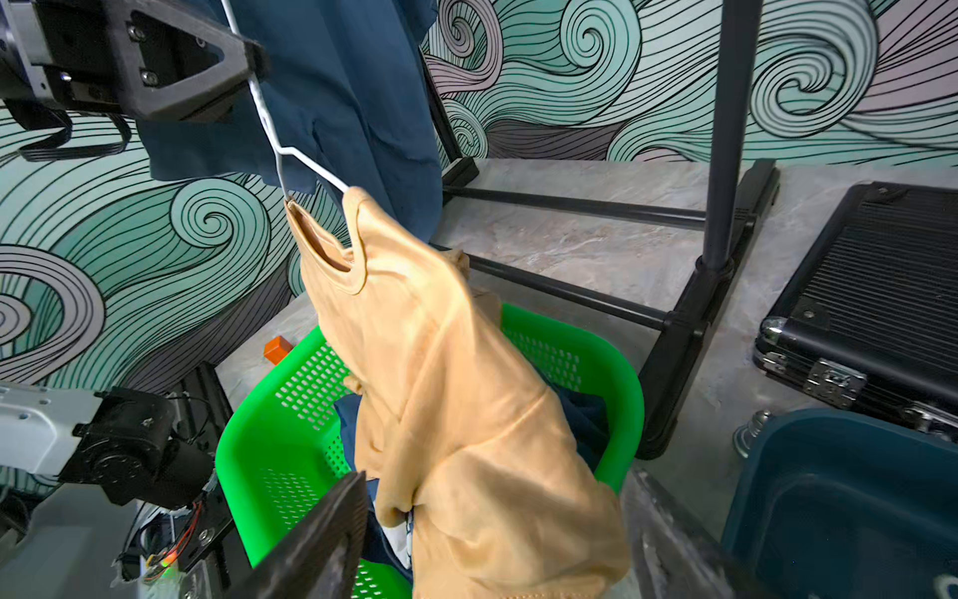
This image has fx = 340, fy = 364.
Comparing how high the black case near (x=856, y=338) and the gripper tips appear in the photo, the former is higher.
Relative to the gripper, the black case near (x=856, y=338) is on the right.
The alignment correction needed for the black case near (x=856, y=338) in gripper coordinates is 0.256 m to the right and 0.042 m down.
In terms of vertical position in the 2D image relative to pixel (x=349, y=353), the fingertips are further down.
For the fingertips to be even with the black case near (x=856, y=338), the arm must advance 0.138 m.
